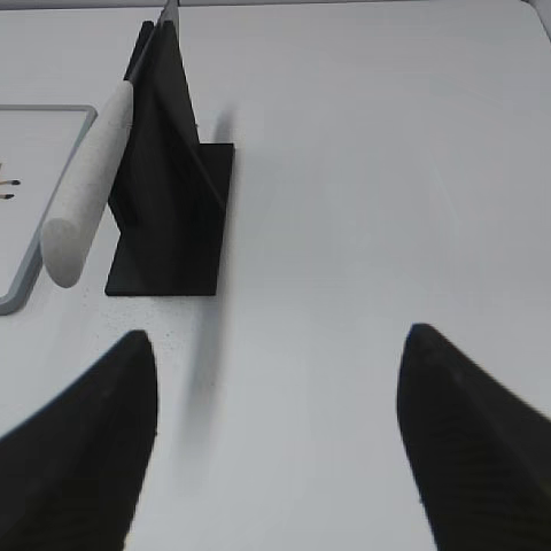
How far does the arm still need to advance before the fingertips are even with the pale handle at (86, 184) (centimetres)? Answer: approx. 15.2 centimetres
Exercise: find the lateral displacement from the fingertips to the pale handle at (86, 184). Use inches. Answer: left by 3.4 inches
